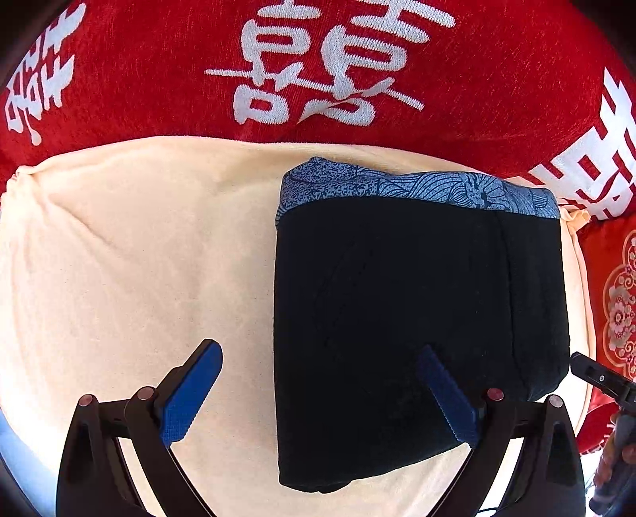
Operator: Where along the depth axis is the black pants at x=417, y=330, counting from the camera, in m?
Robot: 0.129
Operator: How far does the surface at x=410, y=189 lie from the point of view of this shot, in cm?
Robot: 14.4
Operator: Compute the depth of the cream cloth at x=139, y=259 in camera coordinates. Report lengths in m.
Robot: 0.177
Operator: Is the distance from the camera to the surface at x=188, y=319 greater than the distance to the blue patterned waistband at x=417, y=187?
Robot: yes
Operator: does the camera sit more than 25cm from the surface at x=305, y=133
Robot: no
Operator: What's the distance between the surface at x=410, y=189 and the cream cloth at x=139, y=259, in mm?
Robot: 228
